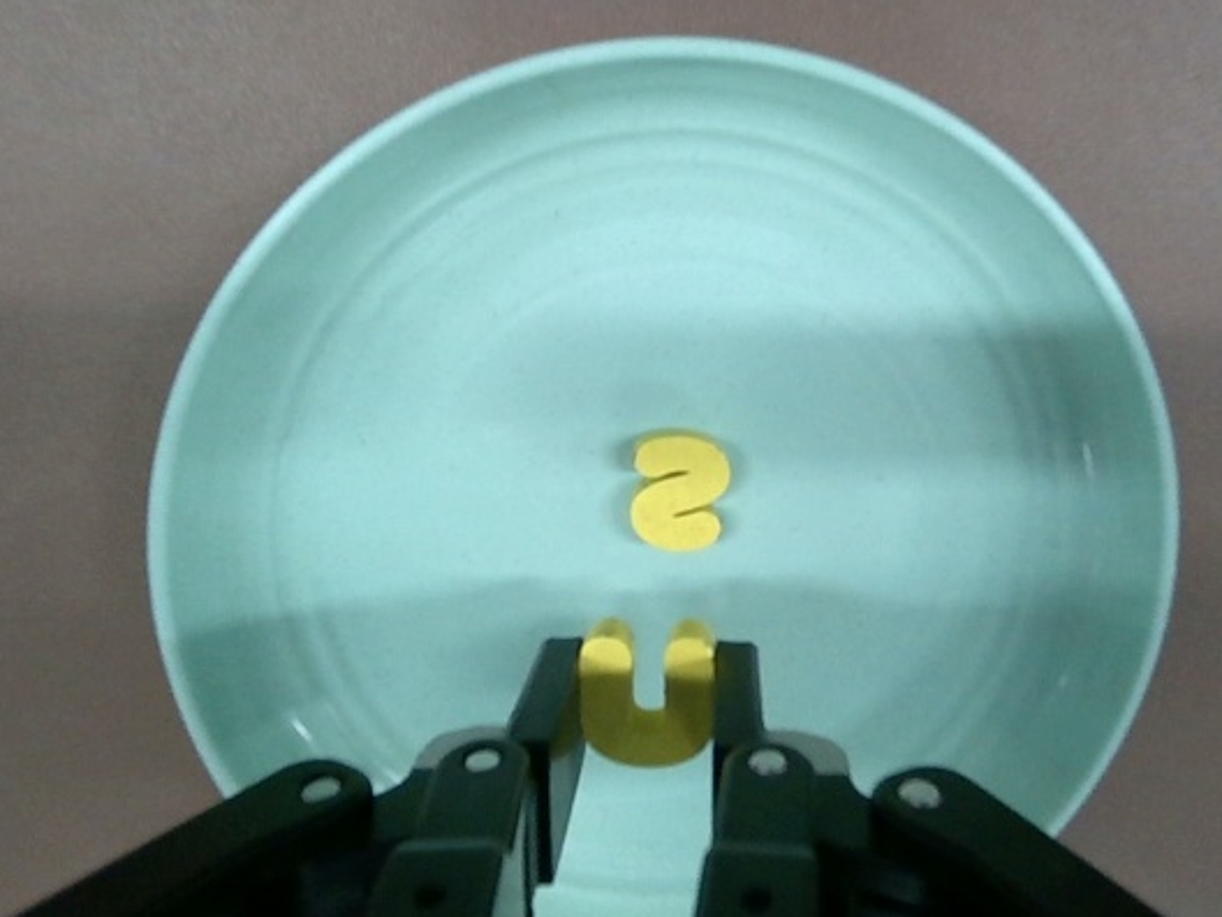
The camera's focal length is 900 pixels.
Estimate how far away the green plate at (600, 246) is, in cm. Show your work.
Real size ≈ 18.7 cm
Edge pixels: (171, 400), (1172, 447)
Size in the image = √((1172 − 171)² + (447 − 400)²) = 1002 px
Distance from the camera = focal length × real size ÷ size in the image = 900 × 18.7 ÷ 1002 = 16.8 cm
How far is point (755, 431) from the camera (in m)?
0.191
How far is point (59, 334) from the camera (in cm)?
18.2
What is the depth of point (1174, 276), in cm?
19.8
